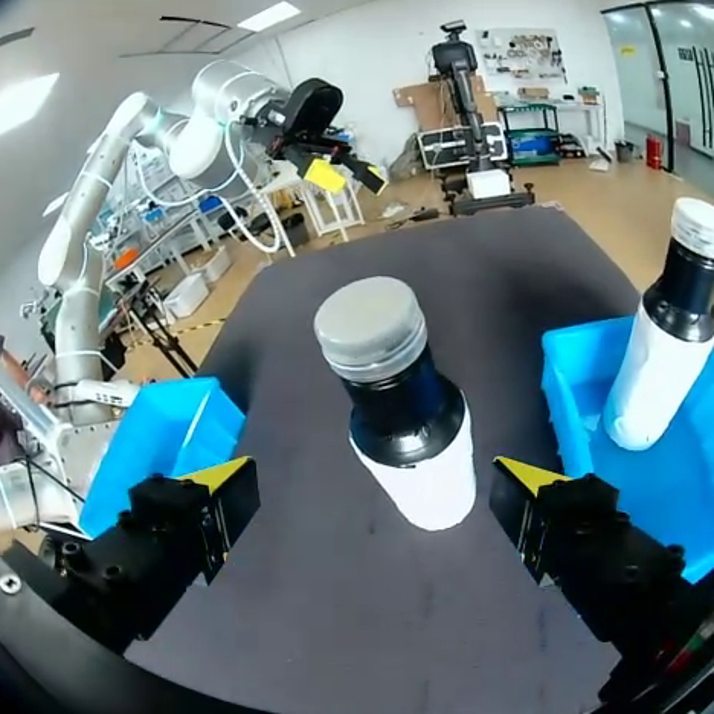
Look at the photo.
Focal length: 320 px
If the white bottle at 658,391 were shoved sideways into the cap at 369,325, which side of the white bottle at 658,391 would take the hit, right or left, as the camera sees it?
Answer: left
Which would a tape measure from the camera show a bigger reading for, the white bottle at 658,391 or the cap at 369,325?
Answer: the white bottle
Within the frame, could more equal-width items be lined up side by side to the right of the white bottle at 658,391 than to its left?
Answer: no
